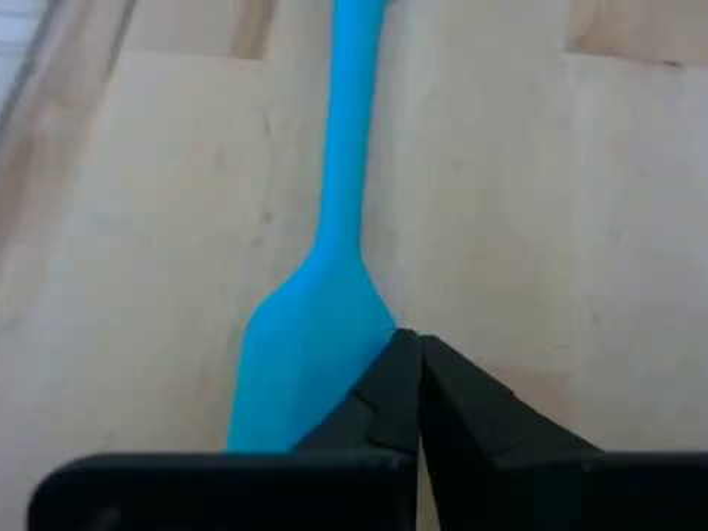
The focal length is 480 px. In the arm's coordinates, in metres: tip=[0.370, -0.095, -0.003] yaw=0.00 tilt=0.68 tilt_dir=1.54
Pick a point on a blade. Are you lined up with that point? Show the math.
Blade: at (303, 354)
Where the gripper would land if lowered straight down: (416, 353)
Gap right in the image ≈ -0.025 m
Gap up in the image ≈ -0.001 m
Image right, in the arm's axes = (cos(yaw), sin(yaw)) = (cos(0.00), sin(0.00)) = (1.000, 0.000)
Image up, in the arm's axes = (-sin(yaw), cos(yaw)) = (0.000, 1.000)
Move = gap right × image right + gap up × image up = -0.025 × (1.000, 0.000) + (-0.001) × (0.000, 1.000) = (-0.025, -0.001) m
Goal = tip + move = (0.370, -0.095) + (-0.025, -0.001) = (0.345, -0.096) m
Distance to move = √((-0.025)² + (-0.001)²) = 0.025 m
Lined up (within 0.02 m)? 0.025 ≥ 0.02, so no
